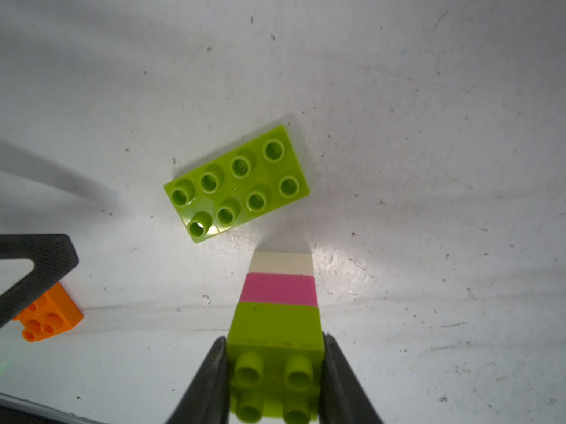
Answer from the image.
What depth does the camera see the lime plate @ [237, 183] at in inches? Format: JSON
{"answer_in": 4.4}
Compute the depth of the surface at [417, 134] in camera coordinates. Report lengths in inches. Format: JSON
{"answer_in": 4.3}
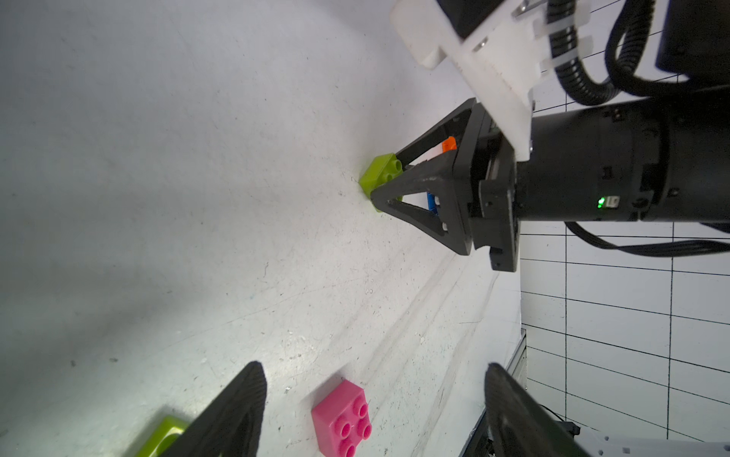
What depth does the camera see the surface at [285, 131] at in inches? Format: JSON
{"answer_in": 6.0}
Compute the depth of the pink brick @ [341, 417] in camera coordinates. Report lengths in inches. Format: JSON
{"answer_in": 6.4}
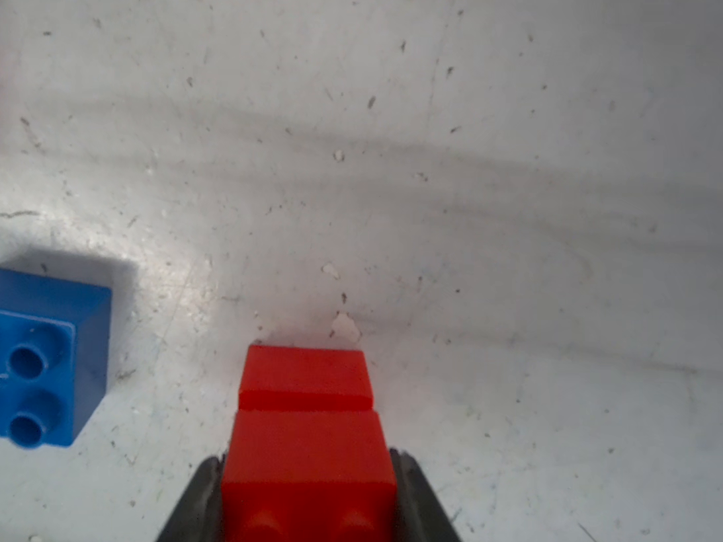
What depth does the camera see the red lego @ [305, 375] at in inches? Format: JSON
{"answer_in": 4.2}
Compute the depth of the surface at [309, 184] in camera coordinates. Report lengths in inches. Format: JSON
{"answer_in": 4.2}
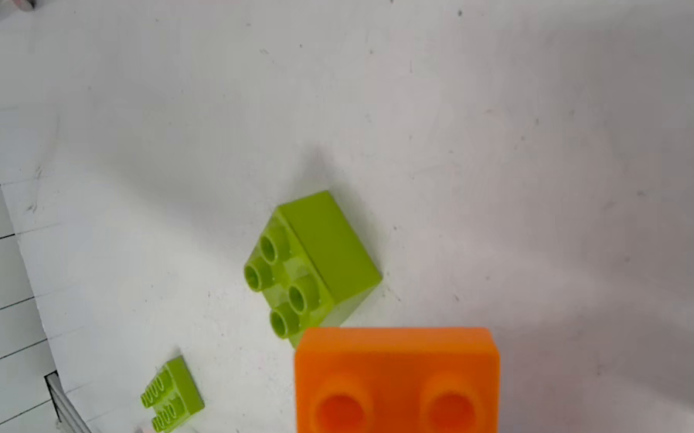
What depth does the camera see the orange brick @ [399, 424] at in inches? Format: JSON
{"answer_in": 3.2}
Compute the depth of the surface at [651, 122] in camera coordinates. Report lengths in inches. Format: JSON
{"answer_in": 3.4}
